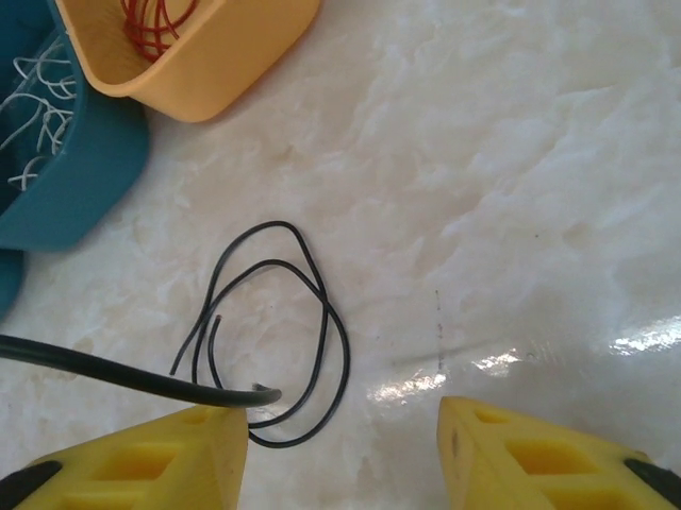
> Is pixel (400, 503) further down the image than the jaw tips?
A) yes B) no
A
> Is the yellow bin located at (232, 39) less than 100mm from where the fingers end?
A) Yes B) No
B
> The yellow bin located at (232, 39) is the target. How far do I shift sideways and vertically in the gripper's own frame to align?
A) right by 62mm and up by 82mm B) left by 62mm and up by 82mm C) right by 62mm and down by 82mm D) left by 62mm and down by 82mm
B
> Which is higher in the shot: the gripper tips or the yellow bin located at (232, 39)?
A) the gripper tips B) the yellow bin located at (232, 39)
B
